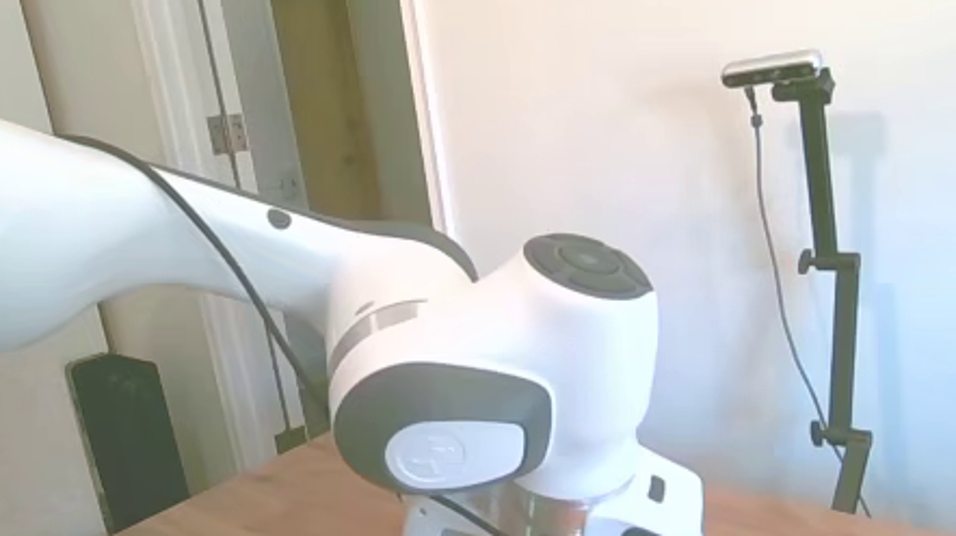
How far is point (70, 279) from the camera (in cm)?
37.0
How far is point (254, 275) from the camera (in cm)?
48.4
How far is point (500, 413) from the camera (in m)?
0.41
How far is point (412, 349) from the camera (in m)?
0.41
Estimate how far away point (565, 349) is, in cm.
42.0
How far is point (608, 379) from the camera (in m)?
0.43
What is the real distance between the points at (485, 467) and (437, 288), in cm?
10.3
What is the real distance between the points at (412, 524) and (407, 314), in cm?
17.5
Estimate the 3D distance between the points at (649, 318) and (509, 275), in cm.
7.5
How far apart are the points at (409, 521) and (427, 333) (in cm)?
18.0
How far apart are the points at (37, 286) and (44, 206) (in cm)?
3.3
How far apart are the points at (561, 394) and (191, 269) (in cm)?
21.4
